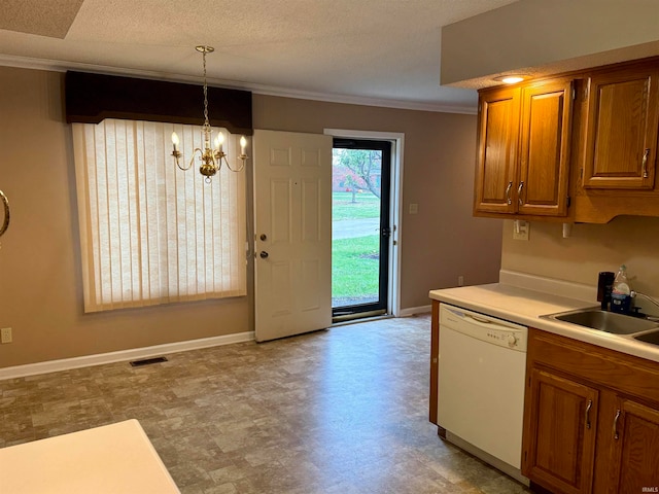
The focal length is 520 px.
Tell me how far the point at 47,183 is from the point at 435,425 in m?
3.39

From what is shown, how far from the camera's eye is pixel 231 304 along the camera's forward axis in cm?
493

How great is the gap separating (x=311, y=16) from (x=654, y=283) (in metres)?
2.25

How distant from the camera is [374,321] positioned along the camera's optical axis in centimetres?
577

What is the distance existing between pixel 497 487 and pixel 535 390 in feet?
1.87

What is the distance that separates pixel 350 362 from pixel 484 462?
5.69ft

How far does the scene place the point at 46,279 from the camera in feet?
13.4

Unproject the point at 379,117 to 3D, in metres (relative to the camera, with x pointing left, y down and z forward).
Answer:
(-0.54, -1.41, 5.61)

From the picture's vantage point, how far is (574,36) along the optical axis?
2342 millimetres

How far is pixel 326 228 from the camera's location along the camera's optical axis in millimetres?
5316

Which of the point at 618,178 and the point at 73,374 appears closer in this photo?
the point at 618,178

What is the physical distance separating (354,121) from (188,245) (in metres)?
2.17

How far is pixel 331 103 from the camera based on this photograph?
5.27m

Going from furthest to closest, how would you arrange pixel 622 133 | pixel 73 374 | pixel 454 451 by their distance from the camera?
pixel 73 374, pixel 454 451, pixel 622 133

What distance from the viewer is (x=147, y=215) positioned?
4.38 meters

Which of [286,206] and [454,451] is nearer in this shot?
[454,451]

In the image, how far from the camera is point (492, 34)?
107 inches

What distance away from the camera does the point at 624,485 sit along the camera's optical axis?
2.16 m

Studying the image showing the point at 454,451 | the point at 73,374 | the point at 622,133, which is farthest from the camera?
the point at 73,374

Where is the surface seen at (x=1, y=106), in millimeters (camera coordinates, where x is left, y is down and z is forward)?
(2439, -1045, 3830)

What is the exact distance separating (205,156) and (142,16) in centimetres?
93

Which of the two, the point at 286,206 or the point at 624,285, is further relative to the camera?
the point at 286,206

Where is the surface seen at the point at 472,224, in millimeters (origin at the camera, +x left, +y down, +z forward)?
(-1787, -277, 6453)
